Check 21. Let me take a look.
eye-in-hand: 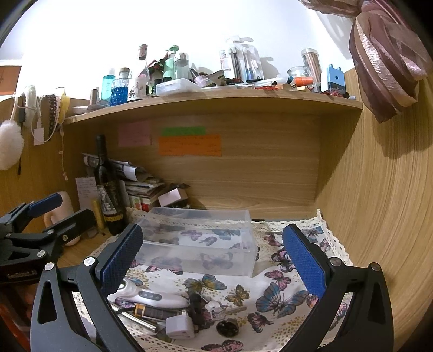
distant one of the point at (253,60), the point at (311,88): point at (253,60)
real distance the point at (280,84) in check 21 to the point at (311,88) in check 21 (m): 0.079
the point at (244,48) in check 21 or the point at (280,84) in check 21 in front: point at (280,84) in check 21
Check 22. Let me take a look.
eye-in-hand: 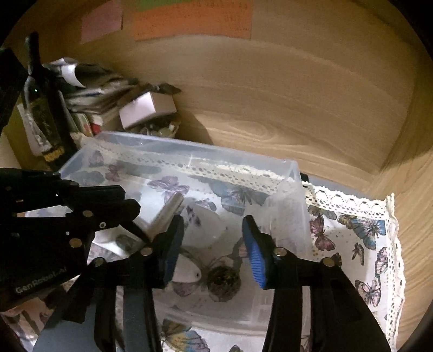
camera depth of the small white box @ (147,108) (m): 0.213
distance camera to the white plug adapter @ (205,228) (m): 0.180
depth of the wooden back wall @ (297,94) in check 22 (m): 0.203
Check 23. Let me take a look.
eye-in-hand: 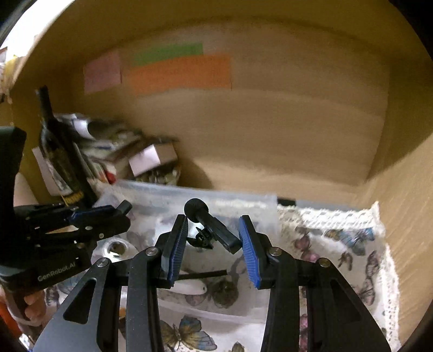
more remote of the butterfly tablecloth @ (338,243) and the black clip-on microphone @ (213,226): butterfly tablecloth
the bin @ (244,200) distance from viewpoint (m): 0.222
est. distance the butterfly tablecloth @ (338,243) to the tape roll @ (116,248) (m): 0.341
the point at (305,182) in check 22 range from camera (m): 0.230
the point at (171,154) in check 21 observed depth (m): 0.523
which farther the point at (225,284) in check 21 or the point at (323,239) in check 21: point at (323,239) in check 21
